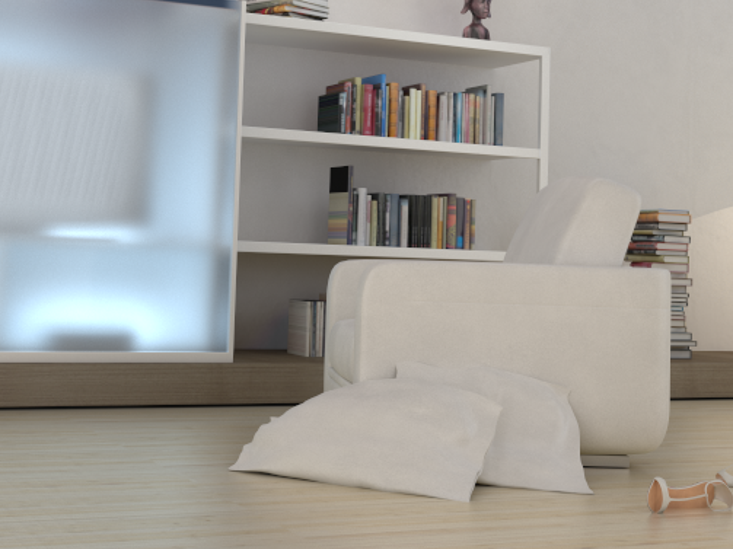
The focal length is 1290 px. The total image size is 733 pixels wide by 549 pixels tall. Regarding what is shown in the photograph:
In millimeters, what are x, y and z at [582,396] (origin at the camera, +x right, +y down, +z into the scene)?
(598, 337, 3714)

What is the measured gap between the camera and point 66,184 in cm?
462

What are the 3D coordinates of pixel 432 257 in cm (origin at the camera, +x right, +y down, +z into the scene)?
(28, -8, 559)

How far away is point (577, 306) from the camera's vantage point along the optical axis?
12.2 feet

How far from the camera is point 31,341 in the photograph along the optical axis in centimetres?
457

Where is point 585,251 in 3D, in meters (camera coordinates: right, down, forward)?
(0.64, -0.07, 3.85)

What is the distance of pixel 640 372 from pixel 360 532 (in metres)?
1.26

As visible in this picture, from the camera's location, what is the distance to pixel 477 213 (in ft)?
20.5

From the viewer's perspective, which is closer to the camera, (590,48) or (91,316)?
(91,316)

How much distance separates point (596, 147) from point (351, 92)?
1.63 metres

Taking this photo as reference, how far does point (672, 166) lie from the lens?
6778mm

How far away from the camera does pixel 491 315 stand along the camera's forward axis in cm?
367

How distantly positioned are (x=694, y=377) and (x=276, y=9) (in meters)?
2.48

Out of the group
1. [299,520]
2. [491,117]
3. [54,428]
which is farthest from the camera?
[491,117]

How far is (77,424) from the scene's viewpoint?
4.24 m

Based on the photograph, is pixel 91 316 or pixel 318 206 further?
pixel 318 206

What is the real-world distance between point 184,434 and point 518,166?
277 cm

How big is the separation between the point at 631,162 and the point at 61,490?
426 centimetres

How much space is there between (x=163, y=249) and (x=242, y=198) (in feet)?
3.05

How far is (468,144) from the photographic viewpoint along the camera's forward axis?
18.6ft

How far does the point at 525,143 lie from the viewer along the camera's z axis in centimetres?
636

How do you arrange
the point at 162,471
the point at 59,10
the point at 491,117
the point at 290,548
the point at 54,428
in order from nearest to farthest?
the point at 290,548, the point at 162,471, the point at 54,428, the point at 59,10, the point at 491,117

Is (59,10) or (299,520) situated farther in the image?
(59,10)
